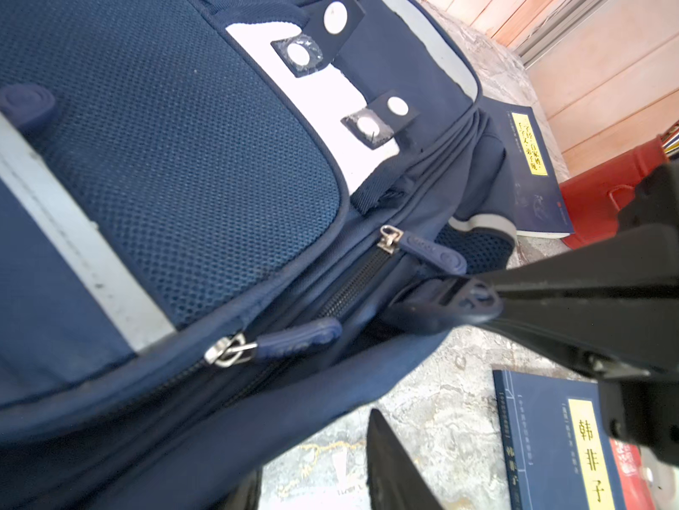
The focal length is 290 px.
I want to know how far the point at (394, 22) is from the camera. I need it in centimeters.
Close to 23.6 centimeters.
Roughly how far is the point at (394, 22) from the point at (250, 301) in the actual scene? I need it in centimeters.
Around 24.9 centimeters.
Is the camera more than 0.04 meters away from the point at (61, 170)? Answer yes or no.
Yes
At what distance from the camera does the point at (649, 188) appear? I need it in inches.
Its depth is about 5.0 inches.
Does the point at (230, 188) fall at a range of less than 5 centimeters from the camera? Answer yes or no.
No
